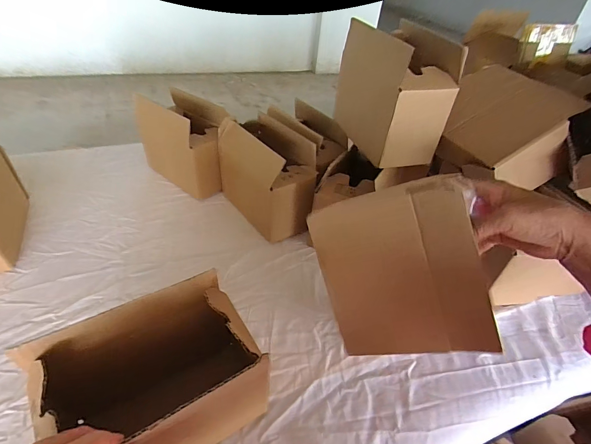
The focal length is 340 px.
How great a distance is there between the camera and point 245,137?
0.563m

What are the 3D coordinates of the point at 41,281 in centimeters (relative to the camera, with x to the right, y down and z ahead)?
(-37.1, 8.7, 49.0)

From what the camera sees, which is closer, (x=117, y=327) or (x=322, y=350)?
(x=117, y=327)

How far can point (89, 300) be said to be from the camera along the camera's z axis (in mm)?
473

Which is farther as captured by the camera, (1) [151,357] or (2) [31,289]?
(2) [31,289]

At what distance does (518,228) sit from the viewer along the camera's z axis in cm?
29.3

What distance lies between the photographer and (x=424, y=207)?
0.320m

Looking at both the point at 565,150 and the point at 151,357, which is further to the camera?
the point at 565,150

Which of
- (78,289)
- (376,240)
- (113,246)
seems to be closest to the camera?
(376,240)

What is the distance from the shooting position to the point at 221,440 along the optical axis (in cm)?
36.2

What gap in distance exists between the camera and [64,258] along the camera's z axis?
1.741 feet

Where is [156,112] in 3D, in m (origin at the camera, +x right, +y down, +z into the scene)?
(-0.246, -0.193, 0.593)

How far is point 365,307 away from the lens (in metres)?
0.383

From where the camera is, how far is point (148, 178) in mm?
694

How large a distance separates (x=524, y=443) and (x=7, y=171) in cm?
142.6

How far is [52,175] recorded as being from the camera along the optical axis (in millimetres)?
698

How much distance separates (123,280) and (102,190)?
256mm

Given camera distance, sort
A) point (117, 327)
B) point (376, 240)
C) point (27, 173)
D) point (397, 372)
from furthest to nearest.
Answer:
point (27, 173)
point (397, 372)
point (376, 240)
point (117, 327)

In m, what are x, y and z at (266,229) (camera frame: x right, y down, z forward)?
(-0.050, 0.013, 0.580)

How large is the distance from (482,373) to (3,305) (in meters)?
0.653

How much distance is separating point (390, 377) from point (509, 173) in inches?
13.17

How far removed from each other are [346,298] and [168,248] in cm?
32.6

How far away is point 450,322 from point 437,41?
0.370 meters
